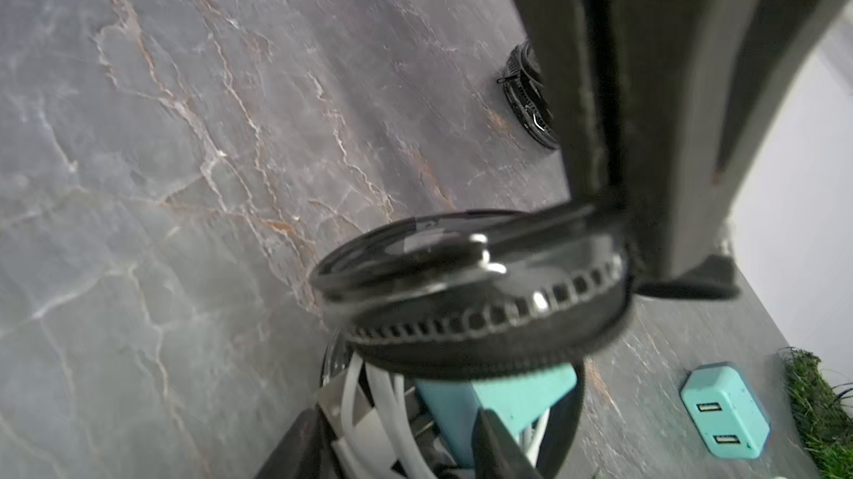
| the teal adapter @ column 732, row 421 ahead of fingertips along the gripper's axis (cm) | 8.4 |
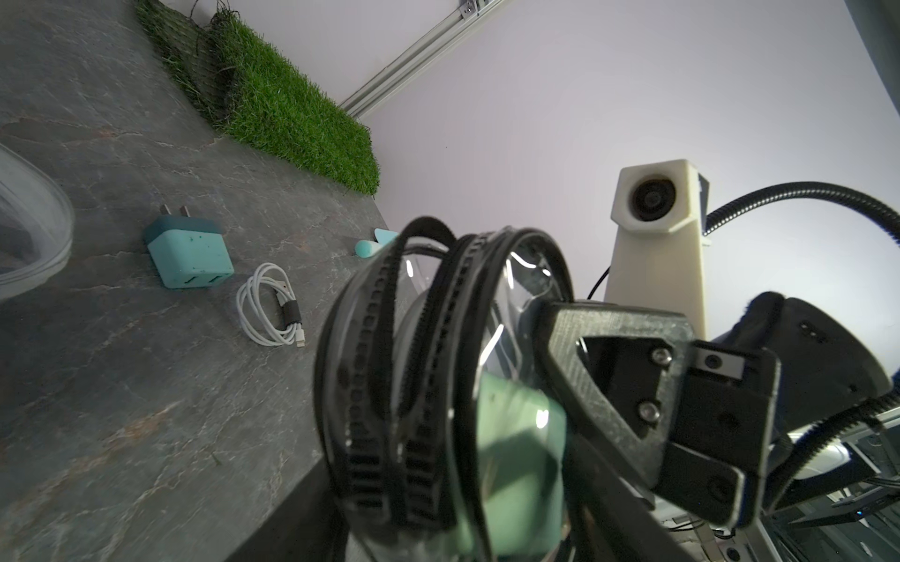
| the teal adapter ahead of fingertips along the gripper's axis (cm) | 15.1 |
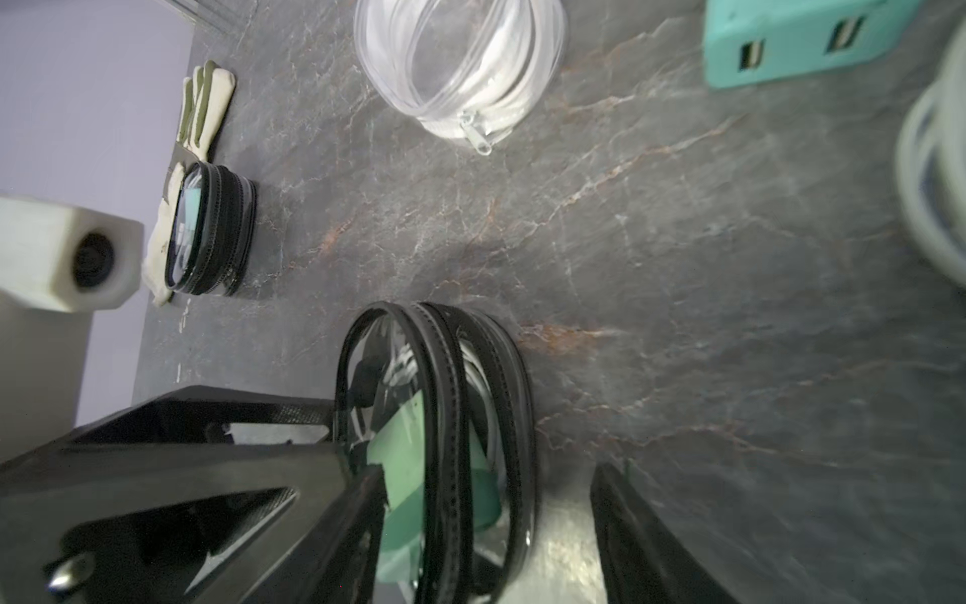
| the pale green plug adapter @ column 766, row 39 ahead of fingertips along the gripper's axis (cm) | 4.4 |
